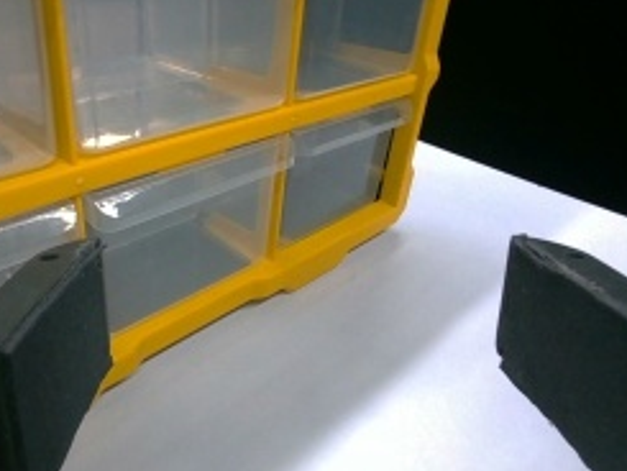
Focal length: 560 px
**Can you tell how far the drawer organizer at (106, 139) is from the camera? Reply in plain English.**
0.211 metres from the camera.

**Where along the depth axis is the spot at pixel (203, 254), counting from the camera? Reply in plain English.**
0.287 metres, roughly.

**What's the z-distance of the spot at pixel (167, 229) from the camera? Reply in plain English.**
0.260 metres.

